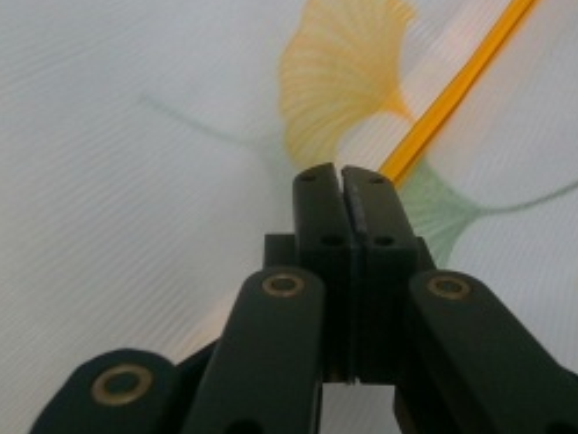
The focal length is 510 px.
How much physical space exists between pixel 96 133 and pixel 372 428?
89 mm

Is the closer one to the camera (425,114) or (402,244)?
(402,244)

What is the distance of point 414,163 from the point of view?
0.409ft

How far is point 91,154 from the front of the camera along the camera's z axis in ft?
0.380

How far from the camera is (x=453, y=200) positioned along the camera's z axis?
122 mm

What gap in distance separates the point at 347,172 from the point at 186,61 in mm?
53

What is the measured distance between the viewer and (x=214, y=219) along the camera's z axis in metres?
0.118

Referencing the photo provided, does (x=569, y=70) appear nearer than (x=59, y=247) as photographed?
No

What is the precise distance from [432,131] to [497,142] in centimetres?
1.7

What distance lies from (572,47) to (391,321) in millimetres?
103

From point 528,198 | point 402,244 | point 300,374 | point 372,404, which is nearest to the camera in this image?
point 300,374

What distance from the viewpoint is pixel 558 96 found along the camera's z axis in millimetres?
130

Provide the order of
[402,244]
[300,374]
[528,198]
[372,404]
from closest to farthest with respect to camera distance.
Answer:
[300,374], [402,244], [372,404], [528,198]

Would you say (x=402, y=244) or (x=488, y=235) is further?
(x=488, y=235)

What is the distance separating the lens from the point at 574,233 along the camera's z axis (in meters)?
0.120

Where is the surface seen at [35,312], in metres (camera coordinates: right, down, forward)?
(-0.053, 0.020, 0.107)

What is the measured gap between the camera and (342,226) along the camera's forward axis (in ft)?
0.274

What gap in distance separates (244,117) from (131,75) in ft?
0.093

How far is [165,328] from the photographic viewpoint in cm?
11.0

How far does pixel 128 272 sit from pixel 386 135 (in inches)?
2.73

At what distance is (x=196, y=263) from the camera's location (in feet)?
0.375

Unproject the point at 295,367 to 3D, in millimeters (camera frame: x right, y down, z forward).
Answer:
(1, 18, 58)

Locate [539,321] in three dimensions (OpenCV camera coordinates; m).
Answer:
(0.059, 0.025, 0.116)
